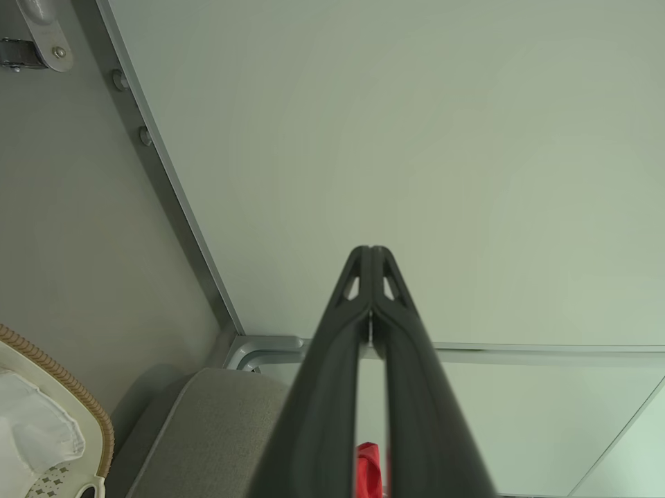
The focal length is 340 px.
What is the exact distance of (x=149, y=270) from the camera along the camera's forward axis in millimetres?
700

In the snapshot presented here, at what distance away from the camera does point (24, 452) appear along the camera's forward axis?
41.1 cm

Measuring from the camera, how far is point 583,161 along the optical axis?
1.644 feet

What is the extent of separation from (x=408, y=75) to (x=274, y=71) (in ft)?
0.672

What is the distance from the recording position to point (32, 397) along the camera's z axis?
379 millimetres

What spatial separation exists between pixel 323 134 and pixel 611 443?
128.1 cm

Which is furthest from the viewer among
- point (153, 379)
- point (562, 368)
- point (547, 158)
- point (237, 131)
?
point (562, 368)

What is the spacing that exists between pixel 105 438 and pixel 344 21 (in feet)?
2.077

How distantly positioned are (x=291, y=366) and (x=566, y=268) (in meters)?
0.715

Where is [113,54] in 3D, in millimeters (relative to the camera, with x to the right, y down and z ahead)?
(-389, -347, 600)

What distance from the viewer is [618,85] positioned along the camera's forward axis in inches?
16.82

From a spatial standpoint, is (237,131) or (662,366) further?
(662,366)

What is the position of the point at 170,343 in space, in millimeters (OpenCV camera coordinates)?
(-347, 203, 754)

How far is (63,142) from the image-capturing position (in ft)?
1.708

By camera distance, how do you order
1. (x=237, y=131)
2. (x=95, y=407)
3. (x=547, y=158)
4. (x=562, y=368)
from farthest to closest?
(x=562, y=368) → (x=237, y=131) → (x=547, y=158) → (x=95, y=407)

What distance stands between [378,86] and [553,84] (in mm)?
254

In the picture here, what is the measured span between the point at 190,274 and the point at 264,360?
312 millimetres

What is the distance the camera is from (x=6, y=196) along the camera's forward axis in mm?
447

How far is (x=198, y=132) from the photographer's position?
1.964 feet

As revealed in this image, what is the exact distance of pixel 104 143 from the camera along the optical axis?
0.592 meters

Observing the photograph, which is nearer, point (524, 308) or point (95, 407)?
point (95, 407)

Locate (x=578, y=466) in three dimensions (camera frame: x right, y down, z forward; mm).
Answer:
(839, 749, 1069)
